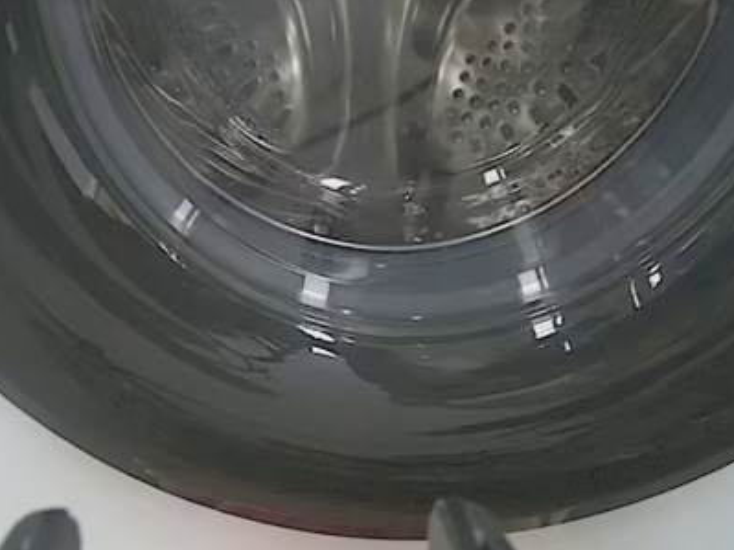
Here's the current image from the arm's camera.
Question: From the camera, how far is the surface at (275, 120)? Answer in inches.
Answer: 16.1 in

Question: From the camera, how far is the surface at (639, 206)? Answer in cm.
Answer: 42.1 cm

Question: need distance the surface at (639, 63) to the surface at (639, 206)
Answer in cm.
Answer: 6.1 cm

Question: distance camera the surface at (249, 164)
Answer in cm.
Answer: 41.5 cm

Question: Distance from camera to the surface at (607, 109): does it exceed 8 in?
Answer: yep

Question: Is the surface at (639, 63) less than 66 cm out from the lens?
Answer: yep

